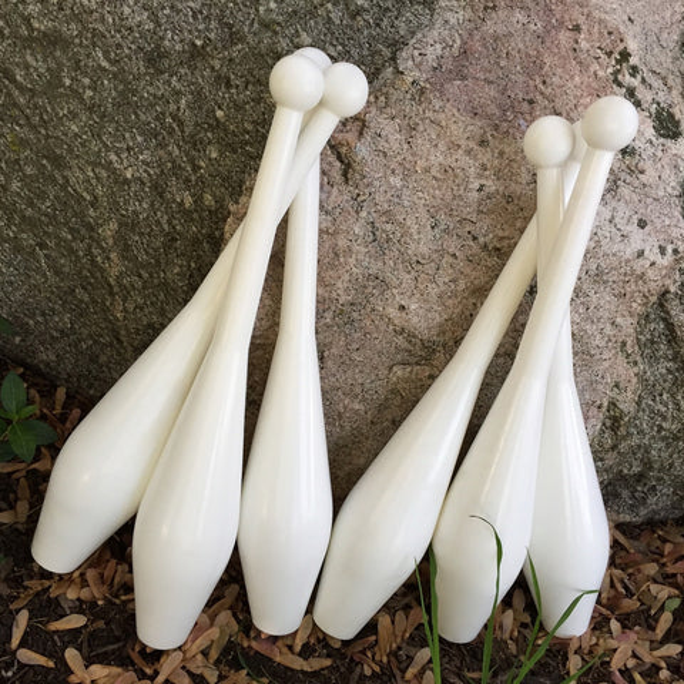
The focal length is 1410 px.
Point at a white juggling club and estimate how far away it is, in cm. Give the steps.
Pixel: (214, 409)
Edges: (154, 644), (304, 59)
Size in pixels = sqrt((304 - 154)**2 + (644 - 59)**2) = 604 px
Actual size ~ 50.0 cm
Depth = focal length * actual size / size in pixels = 1410 * 50.0 / 604 = 116.7 cm
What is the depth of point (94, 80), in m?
1.234
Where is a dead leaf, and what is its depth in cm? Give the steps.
Pixel: (384, 637)
Edges: (382, 661), (385, 613)
Size in pixels = sqrt((385 - 382)**2 + (661 - 613)**2) = 48 px
Actual size ~ 4.4 cm
Depth = focal length * actual size / size in pixels = 1410 * 4.4 / 48 = 129.3 cm
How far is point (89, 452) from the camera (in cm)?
119.2
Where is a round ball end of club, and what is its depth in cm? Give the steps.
Pixel: (610, 124)
Edges: (587, 143), (631, 104)
Size in pixels = sqrt((631 - 587)**2 + (143 - 104)**2) = 59 px
Actual size ~ 4.7 cm
Depth = focal length * actual size / size in pixels = 1410 * 4.7 / 59 = 112.3 cm
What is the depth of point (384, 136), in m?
1.221
